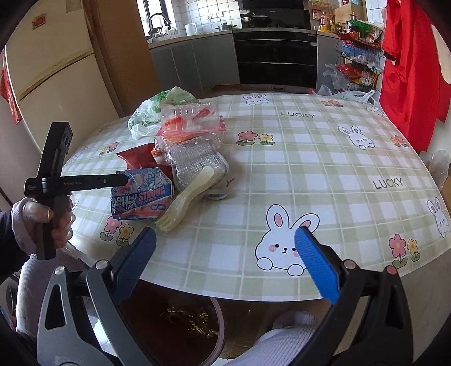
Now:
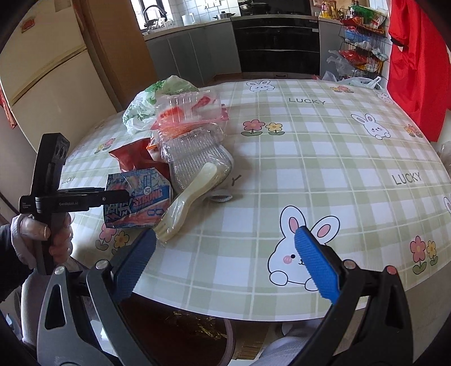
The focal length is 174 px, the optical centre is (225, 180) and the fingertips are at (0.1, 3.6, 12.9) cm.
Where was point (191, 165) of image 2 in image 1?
[191, 168]
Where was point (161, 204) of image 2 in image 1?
[164, 200]
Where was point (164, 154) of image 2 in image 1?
[168, 158]
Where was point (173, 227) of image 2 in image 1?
[175, 219]
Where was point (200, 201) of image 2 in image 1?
[199, 199]
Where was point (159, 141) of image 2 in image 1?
[163, 147]
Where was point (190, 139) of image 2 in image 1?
[191, 146]
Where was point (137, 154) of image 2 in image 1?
[144, 156]
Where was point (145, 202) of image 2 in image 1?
[149, 198]
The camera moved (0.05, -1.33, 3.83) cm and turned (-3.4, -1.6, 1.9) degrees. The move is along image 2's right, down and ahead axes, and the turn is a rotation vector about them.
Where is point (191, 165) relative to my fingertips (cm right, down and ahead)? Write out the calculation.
Same point in image 1: (191, 168)
Lens distortion: small
With the camera's turn undone = (191, 168) rotated by (3.4, 1.6, -1.9) degrees = (195, 159)
Shift in y = 159 - 165 = -6 px, too small to triangulate
Depth by eye ~ 24.7 cm
Right of the camera ~ -5.0 cm
Down from the camera ~ -2.2 cm
From the fingertips = (right, down, depth) - fingertips = (-5.0, -2.2, 24.7) - (0.1, 3.6, 12.9) = (-5.1, -5.8, 11.8) cm
Between the fingers? no
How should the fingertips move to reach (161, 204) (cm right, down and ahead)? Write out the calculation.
Same point in image 1: (164, 200)
Lens distortion: small
With the camera's turn undone = (164, 200) rotated by (3.4, 1.6, -1.9) degrees = (170, 191)
Shift in y = 191 - 204 = -13 px
Pixels from centre = 191 - 180 = 11 px
Depth = (focal length * move down - pixels from centre * move ahead) / shift = (174 * (-1.33) - 11 * 3.83) / (-13) = (-231.42 - 42.13) / (-13) = -273.55 / (-13) = 21.0 cm
Right of the camera ~ -8.2 cm
Down from the camera ~ 3.1 cm
From the fingertips = (right, down, depth) - fingertips = (-8.2, 3.1, 21.0) - (0.1, 3.6, 12.9) = (-8.3, -0.5, 8.1) cm
Between the fingers? no
